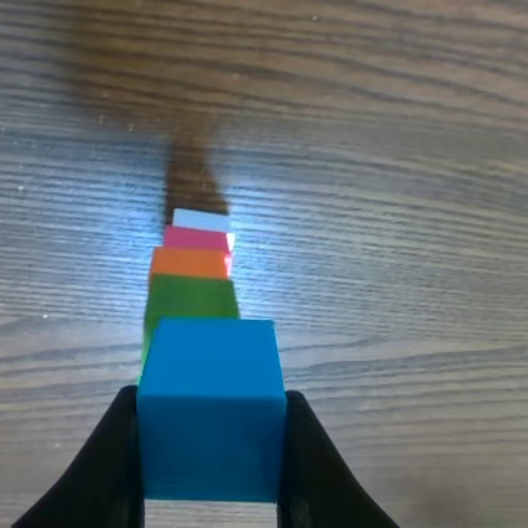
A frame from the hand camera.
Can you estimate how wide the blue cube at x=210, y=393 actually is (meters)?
0.026
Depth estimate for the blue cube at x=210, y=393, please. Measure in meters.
0.083
